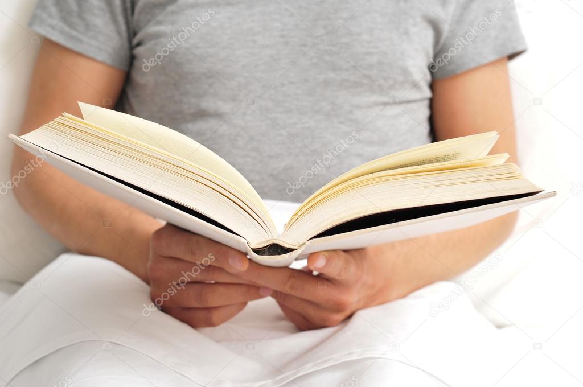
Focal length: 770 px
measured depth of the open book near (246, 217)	43 cm
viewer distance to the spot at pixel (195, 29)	62 cm
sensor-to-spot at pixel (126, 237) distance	58 cm
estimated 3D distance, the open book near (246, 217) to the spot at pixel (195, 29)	24 cm
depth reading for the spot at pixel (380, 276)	52 cm
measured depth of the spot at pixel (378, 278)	52 cm
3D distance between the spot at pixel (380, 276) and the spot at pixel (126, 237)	19 cm
